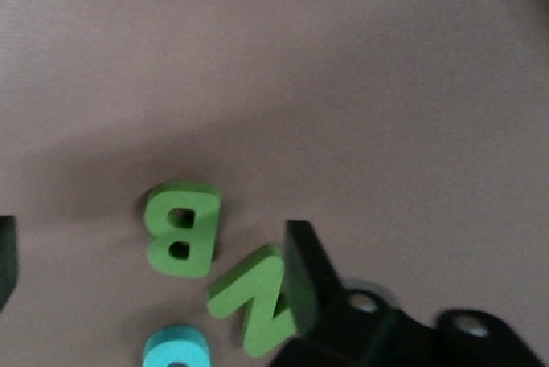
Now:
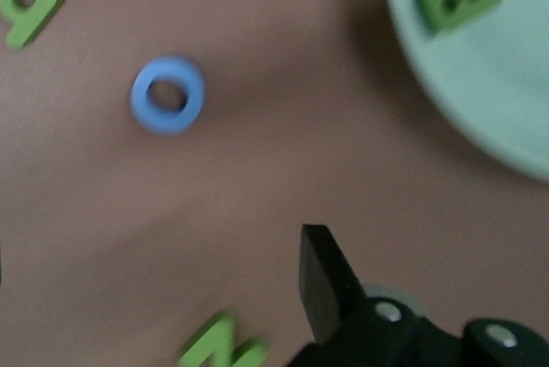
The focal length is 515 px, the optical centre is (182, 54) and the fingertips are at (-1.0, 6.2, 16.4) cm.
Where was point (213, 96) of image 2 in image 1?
out of view
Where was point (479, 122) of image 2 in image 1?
out of view
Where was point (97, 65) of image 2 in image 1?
out of view
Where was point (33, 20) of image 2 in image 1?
out of view
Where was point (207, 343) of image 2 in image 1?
[248, 285]
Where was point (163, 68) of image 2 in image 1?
out of view
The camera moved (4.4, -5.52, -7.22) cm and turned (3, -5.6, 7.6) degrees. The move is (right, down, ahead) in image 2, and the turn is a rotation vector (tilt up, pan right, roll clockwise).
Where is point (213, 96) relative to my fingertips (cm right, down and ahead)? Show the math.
In image 1: out of view, so can't triangulate
Depth by eye ~ 24.0 cm
Right of the camera = (x - centre x) * depth / focal length = (213 - 182) * 24.0 / 515 = 1.4 cm
Down from the camera = (y - centre y) * depth / focal length = (96 - 54) * 24.0 / 515 = 2.0 cm
From the fingertips = (right, down, depth) - fingertips = (1.4, 2.0, 24.0) - (-1.0, 6.2, 16.4) = (2.4, -4.2, 7.6) cm
Would the fingertips close on that exact spot? no
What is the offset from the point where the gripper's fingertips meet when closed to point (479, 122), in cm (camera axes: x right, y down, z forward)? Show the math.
In image 1: out of view, so can't triangulate
Depth by eye ~ 22.8 cm
Right of the camera ~ 13.3 cm
Down from the camera ~ 3.0 cm
From the fingertips = (right, down, depth) - fingertips = (13.3, 3.0, 22.8) - (-1.0, 6.2, 16.4) = (14.3, -3.2, 6.4) cm
Would the fingertips close on that exact spot? no
